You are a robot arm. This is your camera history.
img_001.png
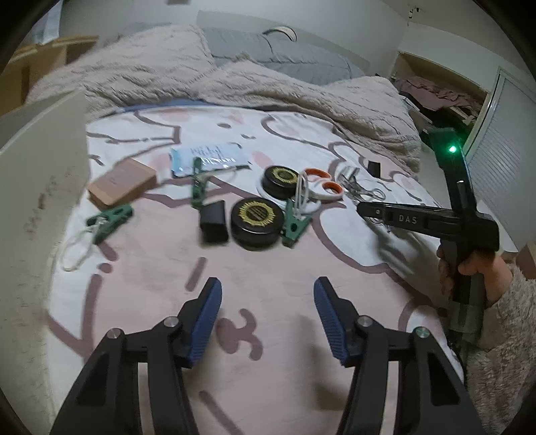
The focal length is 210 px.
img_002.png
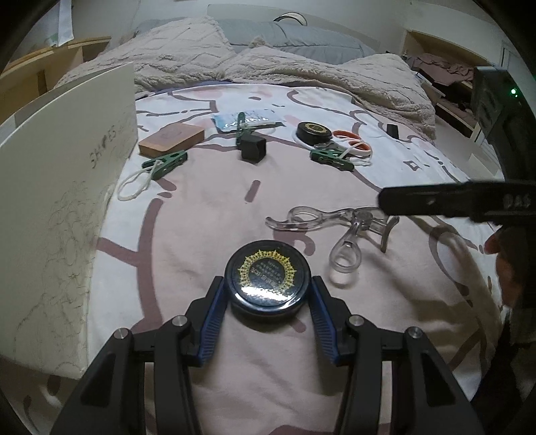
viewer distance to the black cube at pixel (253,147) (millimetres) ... 201
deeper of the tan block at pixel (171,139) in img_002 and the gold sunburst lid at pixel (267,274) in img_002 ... tan block
